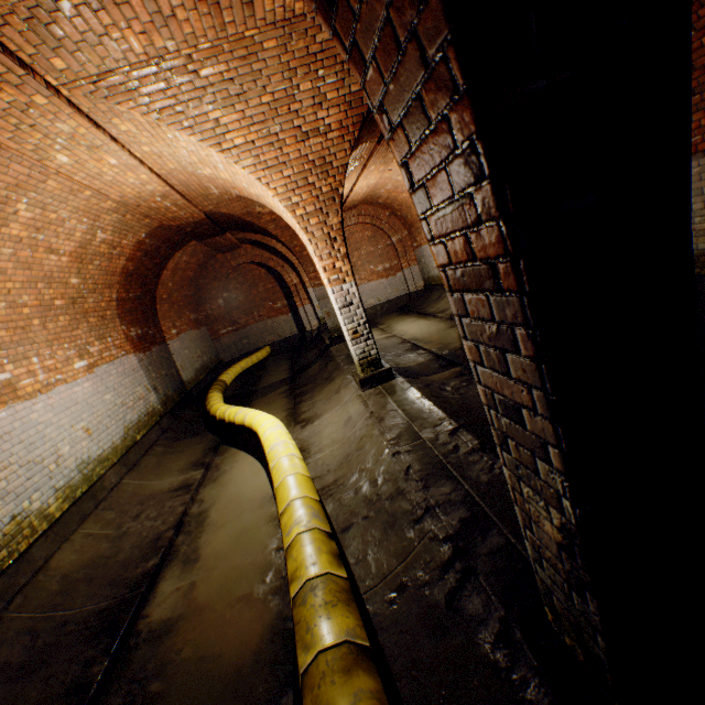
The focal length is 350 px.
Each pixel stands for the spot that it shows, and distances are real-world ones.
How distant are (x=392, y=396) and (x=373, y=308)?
36.3 feet

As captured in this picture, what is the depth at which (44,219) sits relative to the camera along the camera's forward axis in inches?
197

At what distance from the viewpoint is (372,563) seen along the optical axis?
2877 mm

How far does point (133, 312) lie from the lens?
344 inches

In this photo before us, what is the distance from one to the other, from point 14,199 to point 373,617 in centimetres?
601

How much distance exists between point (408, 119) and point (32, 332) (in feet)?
21.8

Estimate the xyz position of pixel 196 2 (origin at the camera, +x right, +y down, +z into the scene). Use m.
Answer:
(-1.26, -2.82, 2.84)

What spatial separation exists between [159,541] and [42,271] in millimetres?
4454

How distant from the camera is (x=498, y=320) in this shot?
101 cm

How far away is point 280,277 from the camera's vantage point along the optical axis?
614 inches

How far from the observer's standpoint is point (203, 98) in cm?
381

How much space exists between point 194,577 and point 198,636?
2.66 ft

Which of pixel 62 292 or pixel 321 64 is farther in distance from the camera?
pixel 62 292

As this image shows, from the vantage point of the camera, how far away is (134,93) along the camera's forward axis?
350 cm

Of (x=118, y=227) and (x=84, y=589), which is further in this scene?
(x=118, y=227)

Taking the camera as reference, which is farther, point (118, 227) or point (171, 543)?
point (118, 227)

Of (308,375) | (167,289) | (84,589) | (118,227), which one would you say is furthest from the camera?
(167,289)

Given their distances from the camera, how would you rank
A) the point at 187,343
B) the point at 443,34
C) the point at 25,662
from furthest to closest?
the point at 187,343, the point at 25,662, the point at 443,34

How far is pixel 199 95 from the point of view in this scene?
3.77 metres

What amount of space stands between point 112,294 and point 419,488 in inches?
308

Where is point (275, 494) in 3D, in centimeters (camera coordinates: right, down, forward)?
(-78, 144, 358)

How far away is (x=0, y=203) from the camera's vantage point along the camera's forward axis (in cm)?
421

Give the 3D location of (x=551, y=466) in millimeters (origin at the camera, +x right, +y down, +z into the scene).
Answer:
(598, 343, 1061)
